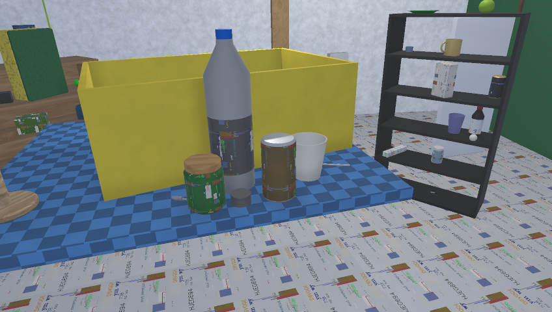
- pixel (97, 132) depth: 63.4 cm.
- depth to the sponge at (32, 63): 58.5 cm.
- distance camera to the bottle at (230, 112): 63.8 cm.
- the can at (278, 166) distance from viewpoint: 63.3 cm.
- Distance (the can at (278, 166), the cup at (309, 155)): 10.4 cm.
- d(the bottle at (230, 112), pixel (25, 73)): 34.2 cm.
